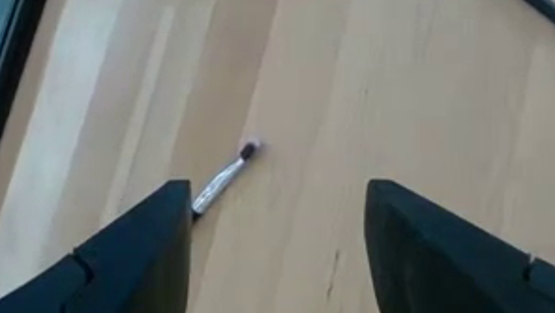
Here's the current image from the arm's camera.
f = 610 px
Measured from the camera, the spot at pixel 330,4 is 32.6 centimeters away.
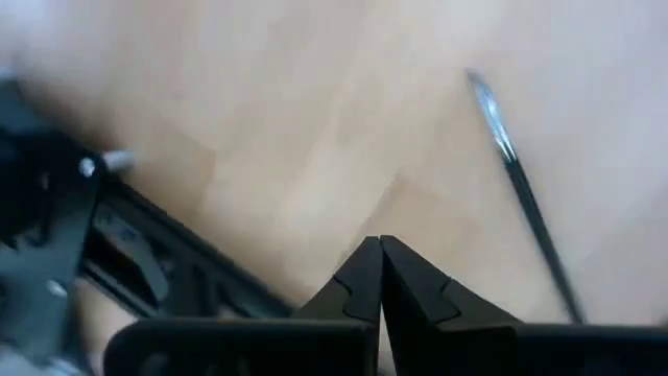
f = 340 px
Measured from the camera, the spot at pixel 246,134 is 17.7 centimeters away.
